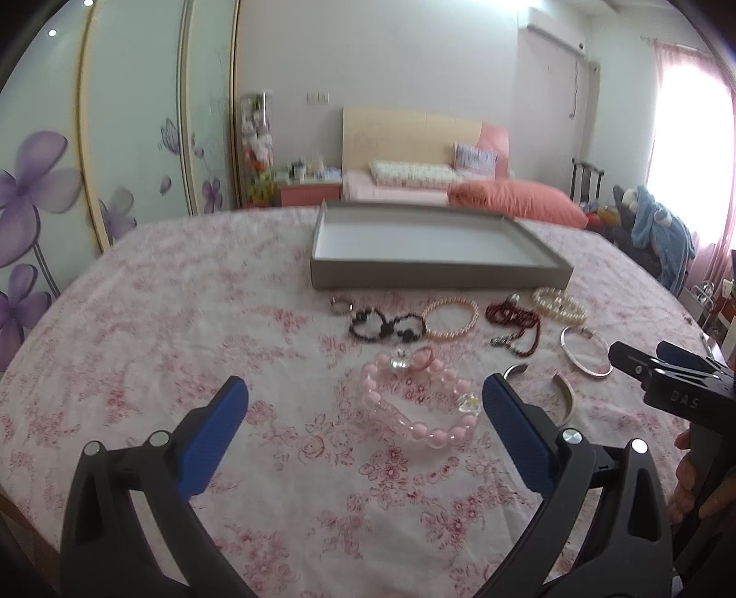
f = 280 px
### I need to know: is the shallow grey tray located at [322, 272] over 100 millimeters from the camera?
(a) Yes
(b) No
(a) Yes

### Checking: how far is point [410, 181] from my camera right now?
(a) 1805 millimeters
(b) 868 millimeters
(a) 1805 millimeters

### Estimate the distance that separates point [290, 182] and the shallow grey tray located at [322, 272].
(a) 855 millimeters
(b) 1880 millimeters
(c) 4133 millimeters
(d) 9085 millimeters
(b) 1880 millimeters

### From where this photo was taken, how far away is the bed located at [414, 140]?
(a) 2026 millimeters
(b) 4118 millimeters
(a) 2026 millimeters

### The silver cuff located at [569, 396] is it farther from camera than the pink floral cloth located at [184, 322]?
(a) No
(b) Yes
(a) No

